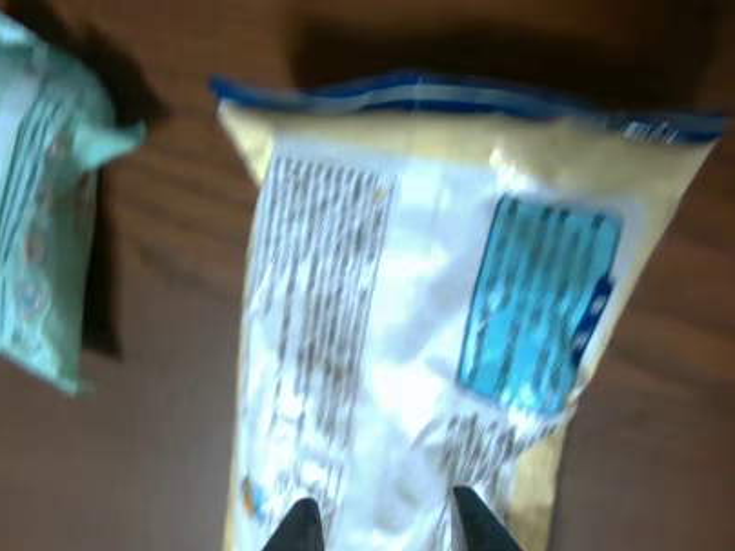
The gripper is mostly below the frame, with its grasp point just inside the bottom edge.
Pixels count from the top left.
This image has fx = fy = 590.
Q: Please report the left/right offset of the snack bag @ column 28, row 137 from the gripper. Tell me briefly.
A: Best guess: 11.0 cm to the left.
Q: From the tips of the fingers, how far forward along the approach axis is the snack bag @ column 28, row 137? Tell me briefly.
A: Looks like 12.5 cm.
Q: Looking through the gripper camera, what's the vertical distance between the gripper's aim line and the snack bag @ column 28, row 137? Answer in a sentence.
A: Move 4.8 cm up.
